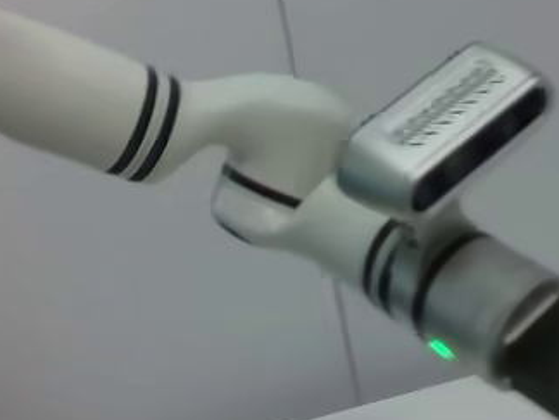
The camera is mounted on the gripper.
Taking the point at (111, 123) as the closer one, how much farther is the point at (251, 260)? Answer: 35.3 centimetres
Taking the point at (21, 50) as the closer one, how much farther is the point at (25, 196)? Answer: 34.7 centimetres
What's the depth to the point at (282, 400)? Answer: 89.1 centimetres
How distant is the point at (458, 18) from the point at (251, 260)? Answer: 27.0 centimetres
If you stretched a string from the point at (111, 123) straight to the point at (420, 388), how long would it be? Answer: 48.1 centimetres
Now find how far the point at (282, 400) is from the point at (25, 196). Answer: 26.7 centimetres
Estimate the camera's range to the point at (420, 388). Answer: 91.0 centimetres
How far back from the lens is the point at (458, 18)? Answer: 87.9 centimetres
